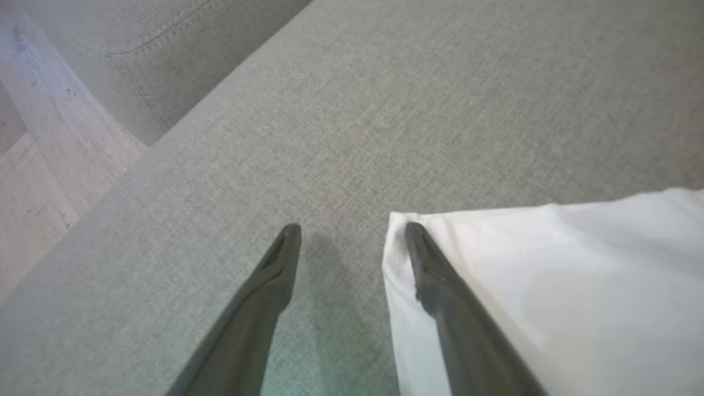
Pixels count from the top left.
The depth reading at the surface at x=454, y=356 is 66 millimeters.
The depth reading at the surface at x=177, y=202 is 133 millimeters.
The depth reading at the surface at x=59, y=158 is 599 millimeters.
